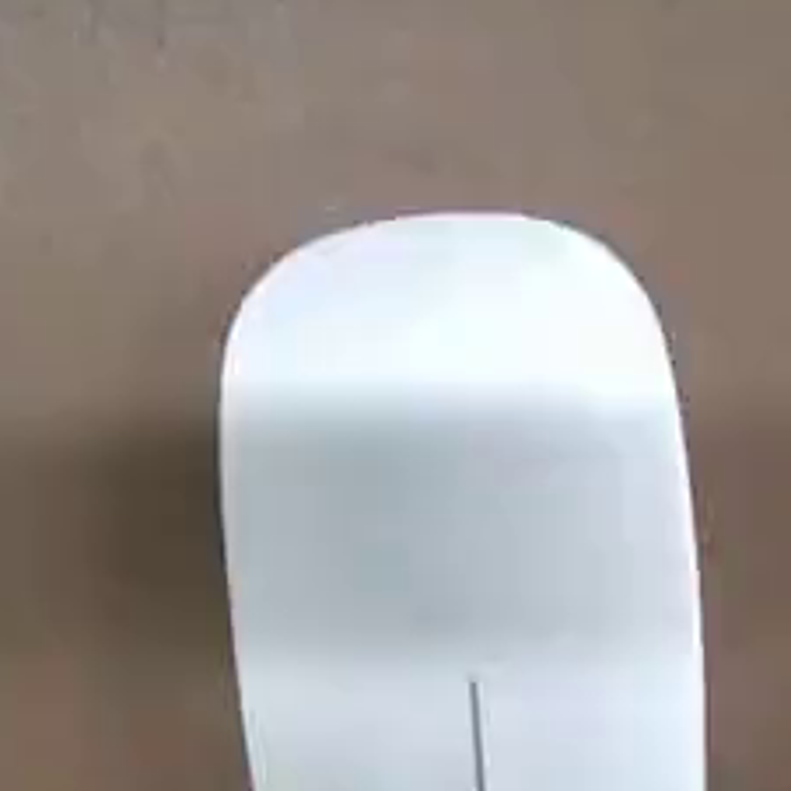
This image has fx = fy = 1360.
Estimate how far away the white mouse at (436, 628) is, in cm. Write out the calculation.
True size ≈ 5.8 cm
Opposite edges: (237, 645), (697, 607)
Size in the image = √((697 − 237)² + (645 − 607)²) = 462 px
Depth = focal length × true size / size in the image = 1360 × 5.8 / 462 = 17.1 cm
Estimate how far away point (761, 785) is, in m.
0.190
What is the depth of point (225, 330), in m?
0.179
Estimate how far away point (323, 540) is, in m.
0.168
